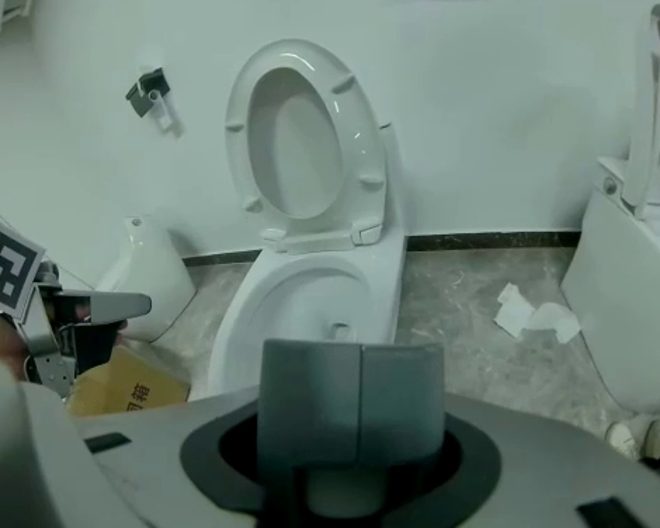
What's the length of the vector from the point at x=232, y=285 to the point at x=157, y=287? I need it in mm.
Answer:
around 422 millimeters
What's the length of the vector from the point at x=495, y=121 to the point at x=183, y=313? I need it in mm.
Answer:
around 1740 millimeters
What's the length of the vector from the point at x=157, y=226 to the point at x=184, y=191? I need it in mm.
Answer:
around 262 millimeters
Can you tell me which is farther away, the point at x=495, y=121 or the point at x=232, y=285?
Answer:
the point at x=232, y=285
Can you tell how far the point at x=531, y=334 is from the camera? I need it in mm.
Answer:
around 493 millimeters
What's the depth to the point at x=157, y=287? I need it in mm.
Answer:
around 997 millimeters
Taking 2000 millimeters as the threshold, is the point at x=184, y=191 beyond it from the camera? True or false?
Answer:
false
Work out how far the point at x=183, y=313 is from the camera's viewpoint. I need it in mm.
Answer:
around 1152 millimeters
